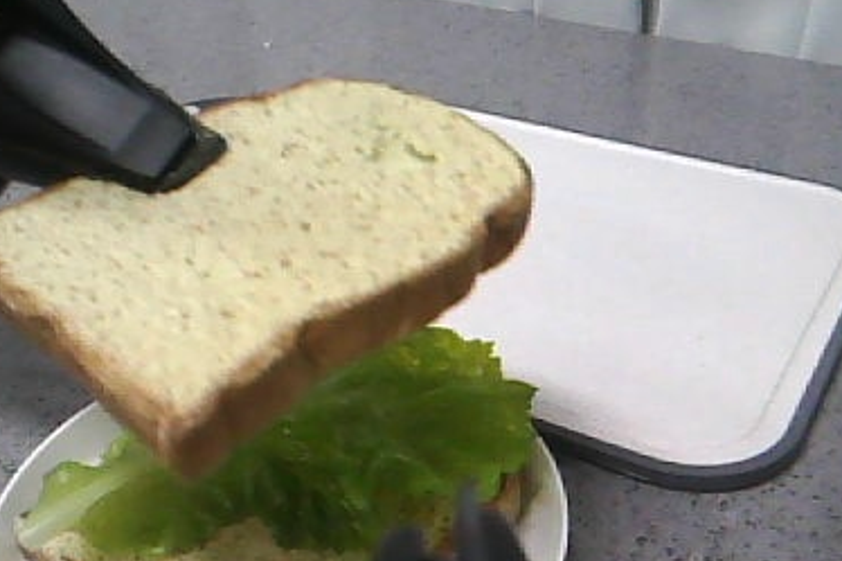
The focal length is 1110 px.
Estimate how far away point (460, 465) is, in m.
0.347
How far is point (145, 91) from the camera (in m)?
0.316
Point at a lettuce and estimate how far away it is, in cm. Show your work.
Position in the image: (422, 420)
Endpoints: (94, 543), (532, 391)
Size in the image = sqrt((532 - 94)^2 + (543 - 391)^2) = 464 px
Physical size: about 14.6 cm
Distance = focal length * physical size / size in the image = 1110 * 14.6 / 464 = 34.9 cm
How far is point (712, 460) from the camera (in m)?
0.392
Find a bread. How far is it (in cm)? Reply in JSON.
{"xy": [352, 212], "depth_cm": 29.2}
